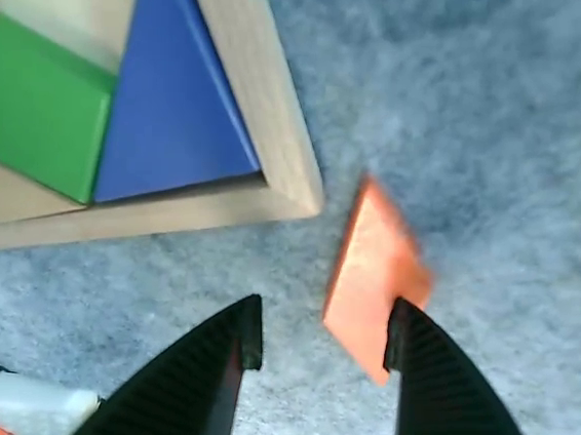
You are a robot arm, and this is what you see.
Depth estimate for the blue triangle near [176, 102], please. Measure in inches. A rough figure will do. around 4 inches
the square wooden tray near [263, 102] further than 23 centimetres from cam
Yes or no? no
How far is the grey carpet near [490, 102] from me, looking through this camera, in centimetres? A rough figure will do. around 9 centimetres
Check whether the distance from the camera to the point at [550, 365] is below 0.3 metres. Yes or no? yes
